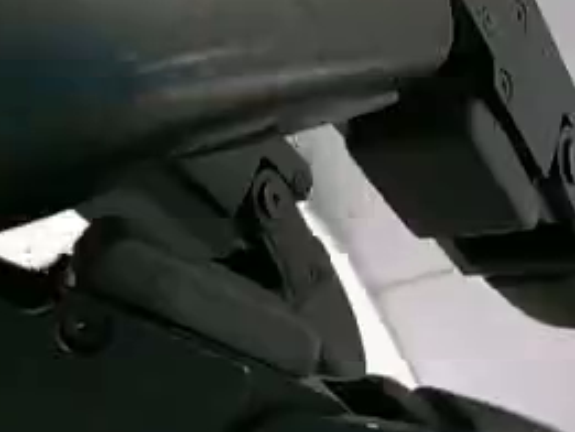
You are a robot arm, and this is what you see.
Input: Checking: how far is point (507,333) from my camera right now?
Output: 61.5 centimetres.
Input: What depth would a depth sensor at the camera report for point (393,320)?
Output: 64.5 centimetres.
Input: What's the spatial distance between point (507,333) and point (547,373)?
Output: 4.5 centimetres.
Input: Depth estimate for point (357,276), please.
Output: 63.7 centimetres.
Input: distance from camera to point (397,241)?
Output: 61.7 centimetres.
Input: In this photo, does point (547,373) lie less than 90 centimetres from the point the shot was taken from?
Output: Yep.
